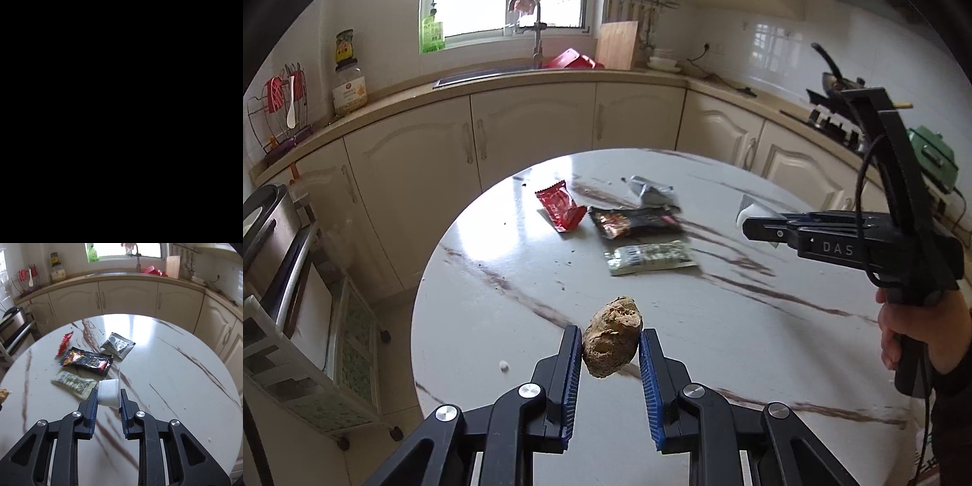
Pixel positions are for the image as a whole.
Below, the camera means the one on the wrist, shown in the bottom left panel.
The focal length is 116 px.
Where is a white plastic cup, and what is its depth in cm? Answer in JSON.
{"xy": [108, 395], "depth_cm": 10.0}
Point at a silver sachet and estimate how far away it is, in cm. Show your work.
Position in the image: (117, 345)
Endpoints: (107, 340), (129, 352)
Size in pixels = √((129 - 107)² + (352 - 340)²) = 25 px
Actual size ≈ 4.8 cm
Depth = focal length · actual size / size in pixels = 116 · 4.8 / 25 = 22.3 cm
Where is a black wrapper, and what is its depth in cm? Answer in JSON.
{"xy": [87, 360], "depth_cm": 20.4}
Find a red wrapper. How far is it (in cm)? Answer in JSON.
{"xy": [63, 343], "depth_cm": 23.5}
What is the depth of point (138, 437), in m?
0.065
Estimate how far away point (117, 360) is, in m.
0.206
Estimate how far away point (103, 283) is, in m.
0.635
